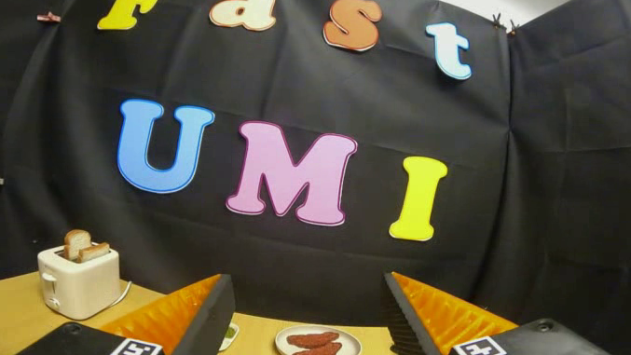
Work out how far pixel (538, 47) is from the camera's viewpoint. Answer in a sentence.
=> The distance from the camera to pixel (538, 47) is 32.8 inches.
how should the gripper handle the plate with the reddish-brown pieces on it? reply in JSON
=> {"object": "plate", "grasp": "by the rim", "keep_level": true, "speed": "slow", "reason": "food could slide off"}
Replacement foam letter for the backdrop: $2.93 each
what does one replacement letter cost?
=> One replacement letter costs $2.93.
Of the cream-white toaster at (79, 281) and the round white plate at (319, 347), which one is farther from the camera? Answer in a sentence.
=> Of the round white plate at (319, 347) and the cream-white toaster at (79, 281), the more distant from the viewpoint is the round white plate.
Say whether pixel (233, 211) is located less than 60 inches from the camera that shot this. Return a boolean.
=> True
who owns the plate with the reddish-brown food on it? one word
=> Unknown
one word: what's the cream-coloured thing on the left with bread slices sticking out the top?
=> Toaster
